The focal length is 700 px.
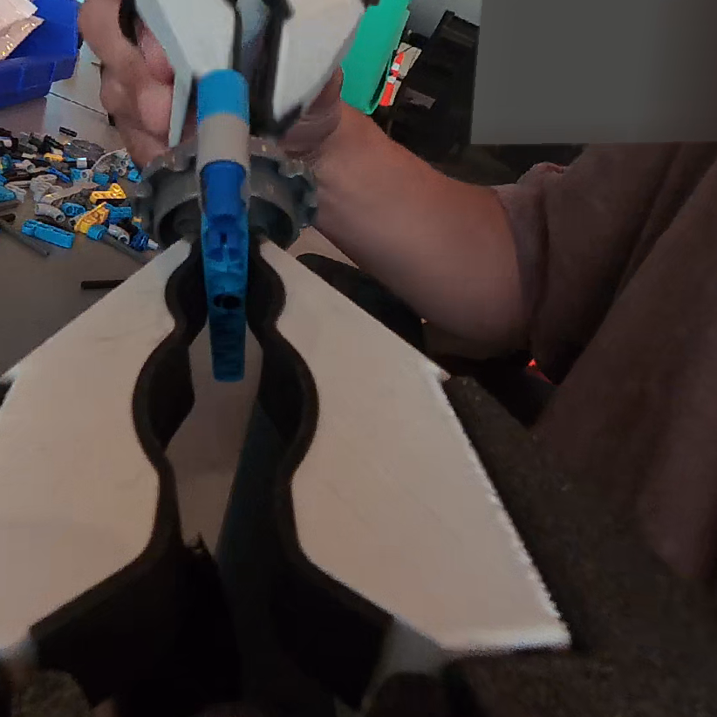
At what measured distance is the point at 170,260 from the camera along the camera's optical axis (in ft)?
0.382

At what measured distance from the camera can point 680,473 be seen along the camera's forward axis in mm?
321

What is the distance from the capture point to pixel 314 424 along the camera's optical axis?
89mm

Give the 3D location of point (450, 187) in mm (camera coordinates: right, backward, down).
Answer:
(52, -442, -107)

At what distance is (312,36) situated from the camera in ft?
0.564

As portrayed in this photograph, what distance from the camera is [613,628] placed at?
7.2cm

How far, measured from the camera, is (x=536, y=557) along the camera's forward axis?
0.077 metres

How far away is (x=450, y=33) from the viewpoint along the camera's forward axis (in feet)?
10.695

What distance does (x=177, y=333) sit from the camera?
0.102 meters

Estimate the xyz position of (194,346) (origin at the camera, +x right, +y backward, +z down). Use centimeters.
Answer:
(-9.4, -38.0, -0.8)

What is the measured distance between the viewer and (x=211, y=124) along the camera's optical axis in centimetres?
9.8
